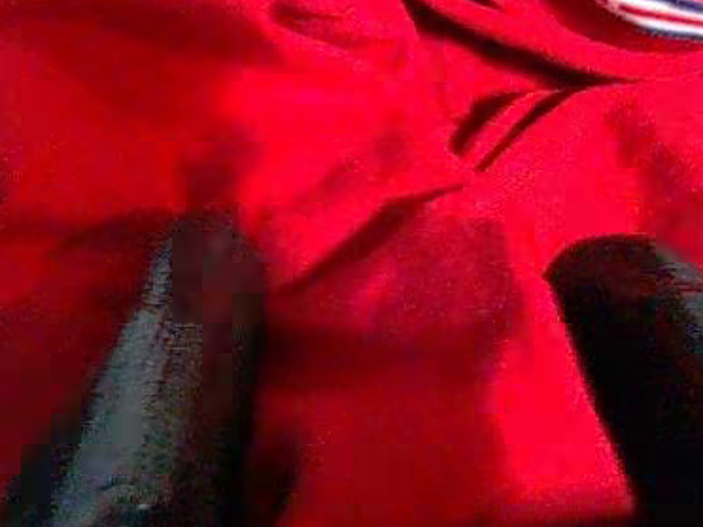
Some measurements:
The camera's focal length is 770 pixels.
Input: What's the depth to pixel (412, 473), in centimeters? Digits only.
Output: 7
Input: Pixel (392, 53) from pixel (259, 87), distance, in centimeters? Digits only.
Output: 2
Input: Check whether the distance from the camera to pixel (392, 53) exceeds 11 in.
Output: nope
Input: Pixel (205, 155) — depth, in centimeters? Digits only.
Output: 10
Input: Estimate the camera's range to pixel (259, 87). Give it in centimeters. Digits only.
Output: 10
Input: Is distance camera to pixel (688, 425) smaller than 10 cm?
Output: yep
